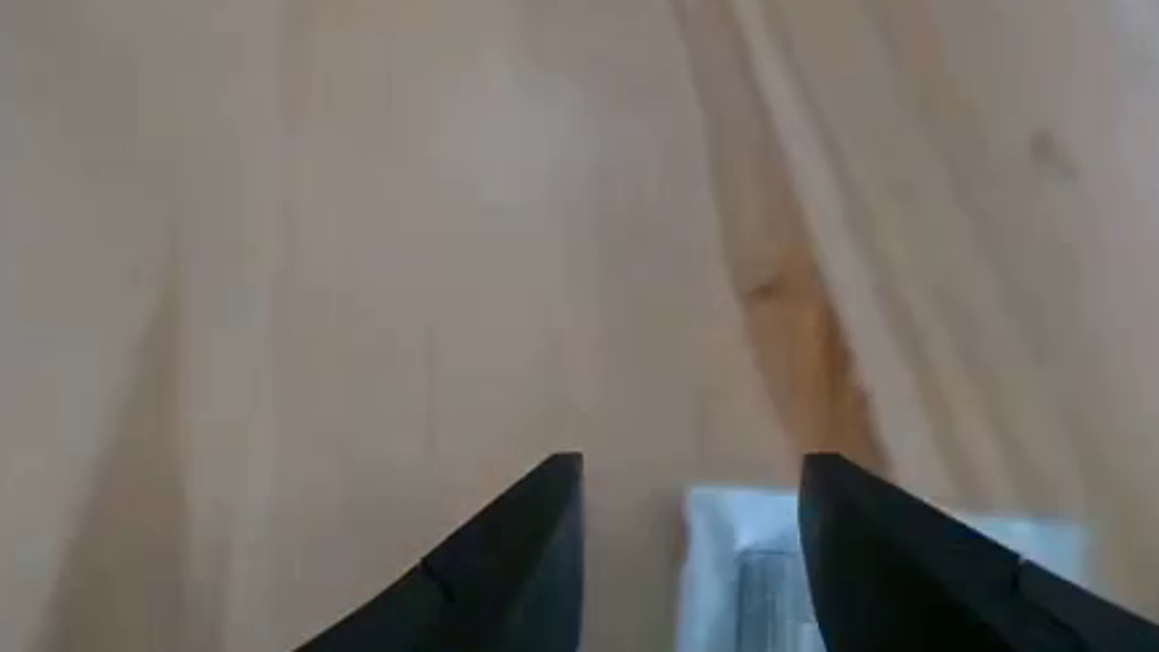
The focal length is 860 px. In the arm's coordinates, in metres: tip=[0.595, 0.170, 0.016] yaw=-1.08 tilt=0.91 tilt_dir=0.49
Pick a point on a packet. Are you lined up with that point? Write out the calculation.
Packet: pixel (745, 629)
Spot straight below the gripper: (700, 512)
Error right in the image ≈ 0.005 m
Error up in the image ≈ -0.015 m
Image right, in the arm's axes = (cos(yaw), sin(yaw)) = (cos(-1.08), sin(-1.08)) = (0.471, -0.882)
Image up, in the arm's axes = (-sin(yaw), cos(yaw)) = (0.882, 0.471)
Move = error right × image right + error up × image up = 0.005 × (0.471, -0.882) + (-0.015) × (0.882, 0.471) = (-0.011, -0.011) m
New position = tip + move = (0.595, 0.170) + (-0.011, -0.011) = (0.584, 0.159) m
Distance to move = √((-0.011)² + (-0.011)²) = 0.016 m
Lined up (within 0.02 m)? 0.016 < 0.02, so yes
